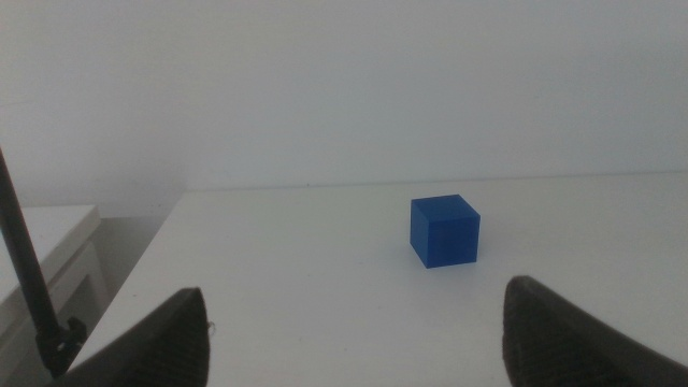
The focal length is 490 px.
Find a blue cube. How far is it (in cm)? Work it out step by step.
Pixel: (443, 230)
Edges: (445, 196), (445, 266)
Size in the image = 266 - 196 = 70 px
Real size ≈ 6.9 cm
Depth = focal length · real size / size in the image = 490 · 6.9 / 70 = 48.3 cm
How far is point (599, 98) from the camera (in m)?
0.607
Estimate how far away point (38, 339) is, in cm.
43.3
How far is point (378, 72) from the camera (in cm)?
58.9
